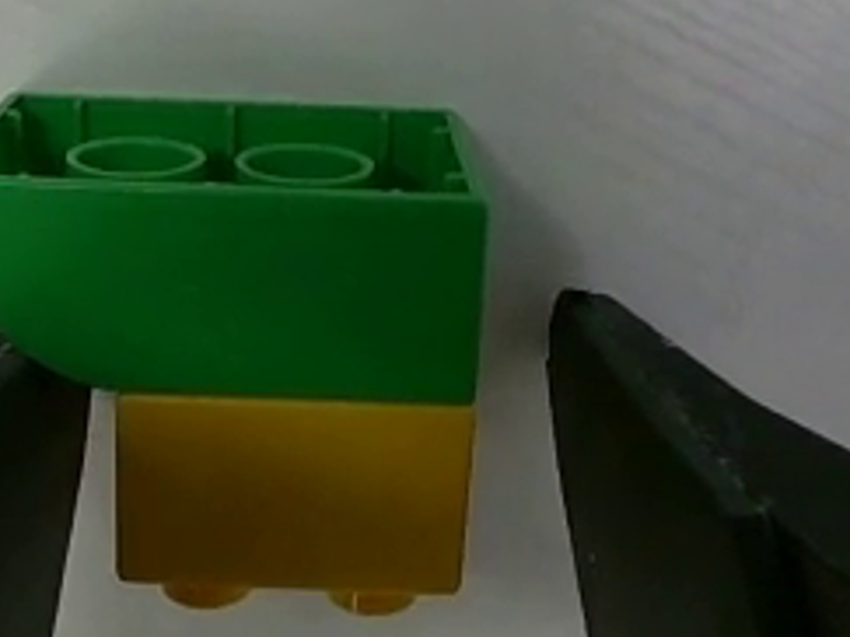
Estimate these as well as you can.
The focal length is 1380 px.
**Which is wider in real life, the green lego near [173, 246] or the yellow brick near [337, 498]?**
The green lego

**relative to the green lego near [173, 246], is the yellow brick near [337, 498] left or right in the picture?**
Right

**Relative to the photo, should the yellow brick near [337, 498] be pushed down or up so it arrives at the green lego near [173, 246]?**
Up

